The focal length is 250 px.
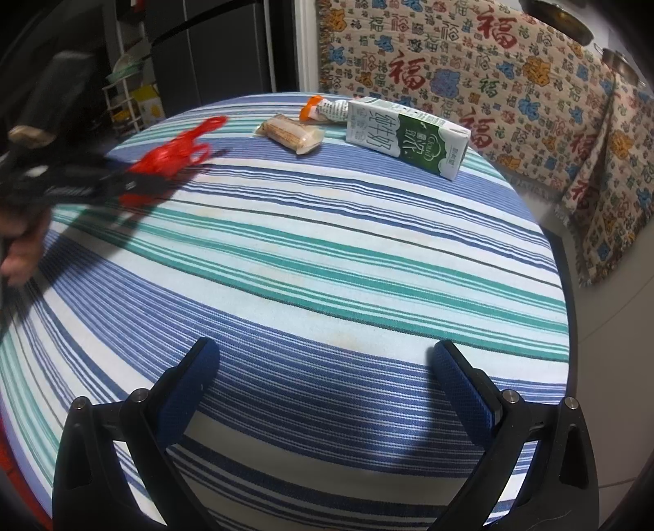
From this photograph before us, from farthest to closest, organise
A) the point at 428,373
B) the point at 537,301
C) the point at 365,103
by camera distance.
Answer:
the point at 365,103 → the point at 537,301 → the point at 428,373

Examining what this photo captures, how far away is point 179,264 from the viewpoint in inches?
5.51

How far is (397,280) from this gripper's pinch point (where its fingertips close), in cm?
5.0

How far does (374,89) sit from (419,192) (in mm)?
691

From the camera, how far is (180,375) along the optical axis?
0.240 feet

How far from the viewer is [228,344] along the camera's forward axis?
11.0 cm

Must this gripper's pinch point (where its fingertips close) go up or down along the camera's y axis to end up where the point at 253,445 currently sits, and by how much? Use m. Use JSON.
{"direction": "down", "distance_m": 0.035}

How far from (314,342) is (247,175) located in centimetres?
15.7

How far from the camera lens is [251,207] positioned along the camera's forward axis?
0.17 metres

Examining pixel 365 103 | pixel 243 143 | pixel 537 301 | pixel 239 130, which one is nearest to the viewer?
pixel 537 301

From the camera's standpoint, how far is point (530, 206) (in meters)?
0.65

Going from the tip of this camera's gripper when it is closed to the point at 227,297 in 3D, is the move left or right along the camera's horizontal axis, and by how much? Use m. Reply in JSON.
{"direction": "left", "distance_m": 0.052}

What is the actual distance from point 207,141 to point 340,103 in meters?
0.17

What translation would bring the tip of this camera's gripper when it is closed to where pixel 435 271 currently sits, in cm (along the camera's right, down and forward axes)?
(6.3, -3.6, 0.7)

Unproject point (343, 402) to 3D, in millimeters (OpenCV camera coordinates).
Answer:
(8, 55, 95)

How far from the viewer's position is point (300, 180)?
191 millimetres

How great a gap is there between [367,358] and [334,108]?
26.3 cm

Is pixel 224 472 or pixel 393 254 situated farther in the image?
pixel 393 254

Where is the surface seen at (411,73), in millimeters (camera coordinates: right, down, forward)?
(257, -582, 540)

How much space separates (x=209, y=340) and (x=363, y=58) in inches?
33.39

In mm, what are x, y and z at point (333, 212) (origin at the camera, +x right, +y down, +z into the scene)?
(6, -39, 167)

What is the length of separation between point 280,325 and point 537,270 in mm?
182

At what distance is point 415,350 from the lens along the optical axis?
0.11 m

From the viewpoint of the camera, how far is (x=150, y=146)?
27.7cm

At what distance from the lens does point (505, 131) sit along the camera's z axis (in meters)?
0.52

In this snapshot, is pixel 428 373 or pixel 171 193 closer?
pixel 428 373

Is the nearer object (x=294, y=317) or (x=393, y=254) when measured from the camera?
(x=294, y=317)
